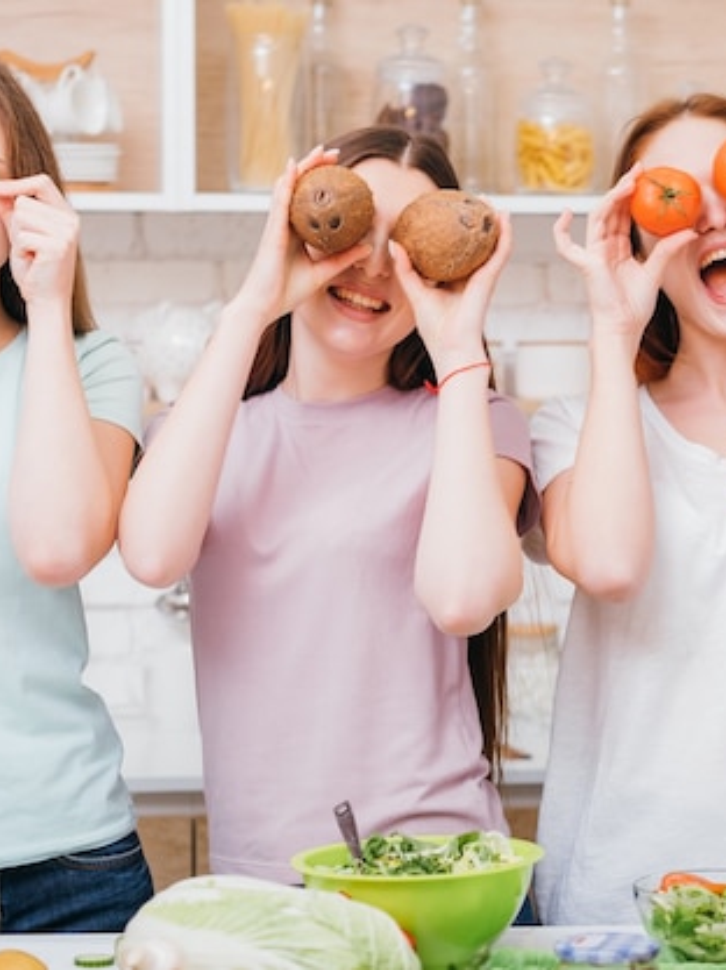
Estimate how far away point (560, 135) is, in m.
3.523
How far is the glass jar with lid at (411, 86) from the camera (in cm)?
349.8
